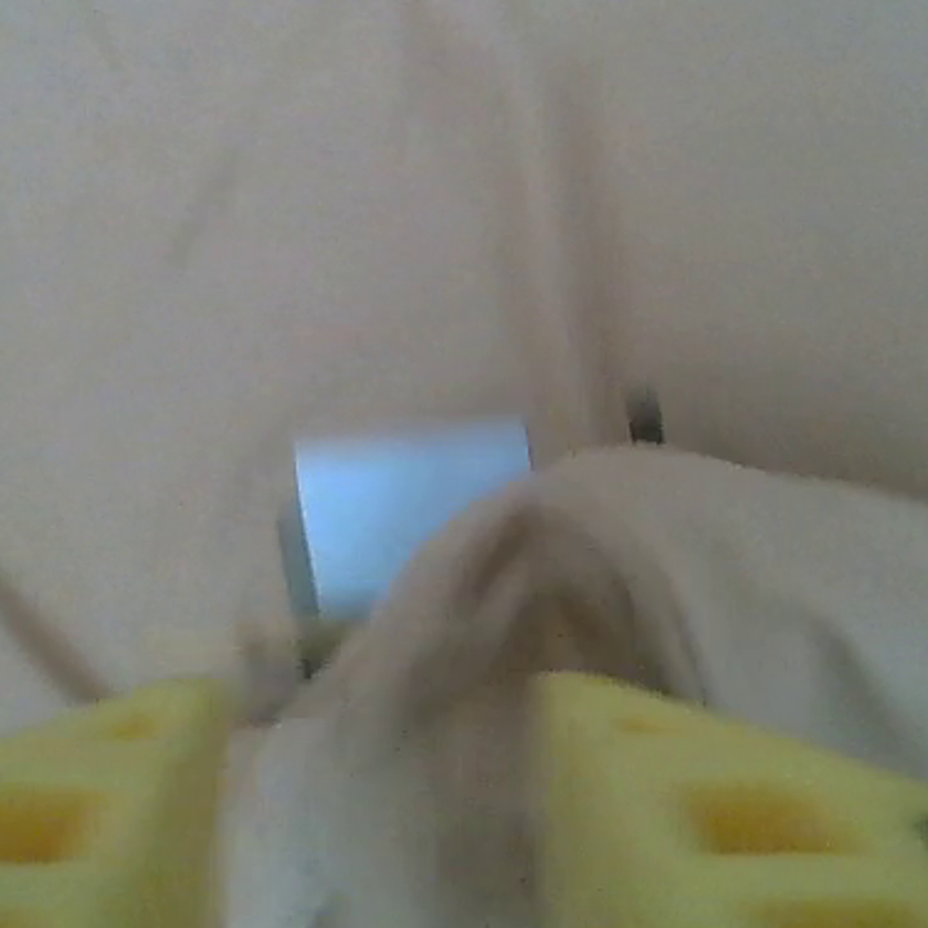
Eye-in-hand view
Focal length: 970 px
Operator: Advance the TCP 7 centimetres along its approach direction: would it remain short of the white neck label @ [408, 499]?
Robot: yes
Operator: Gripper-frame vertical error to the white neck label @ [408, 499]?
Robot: 6.7 centimetres down
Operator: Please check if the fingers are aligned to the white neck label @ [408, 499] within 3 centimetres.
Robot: no
